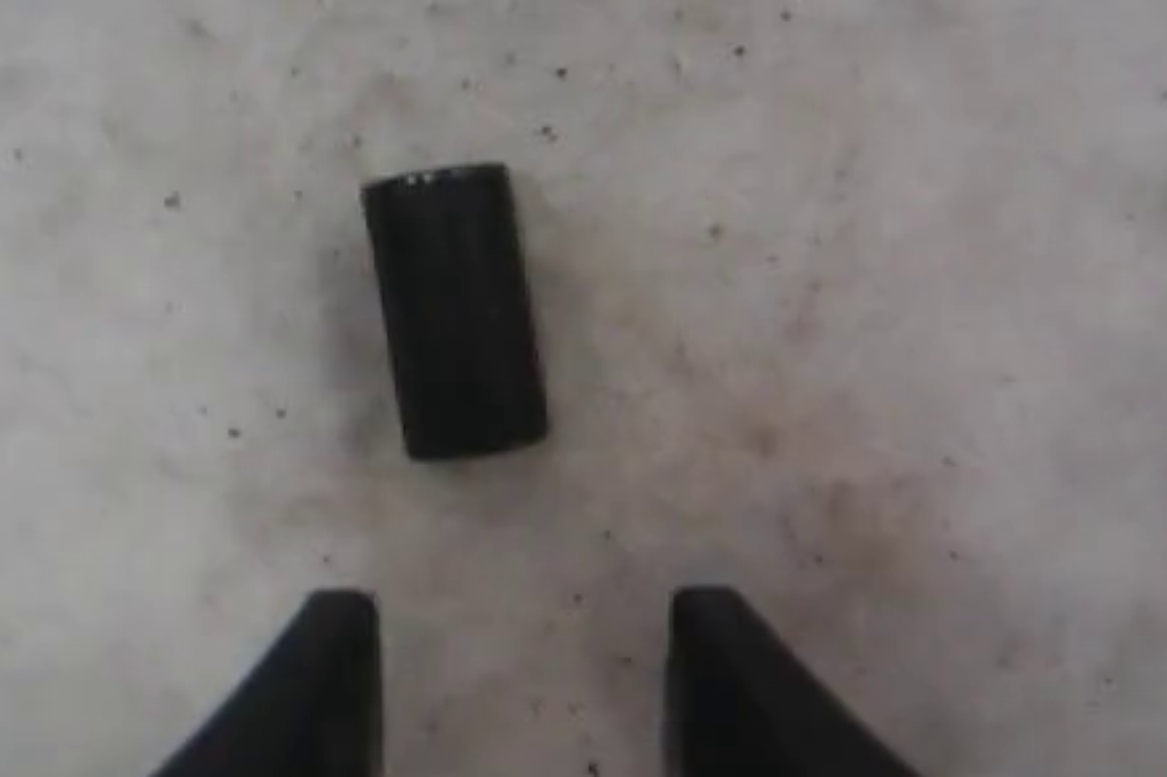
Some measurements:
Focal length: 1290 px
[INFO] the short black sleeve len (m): 0.03
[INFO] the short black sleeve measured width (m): 0.02
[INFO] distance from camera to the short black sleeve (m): 0.15
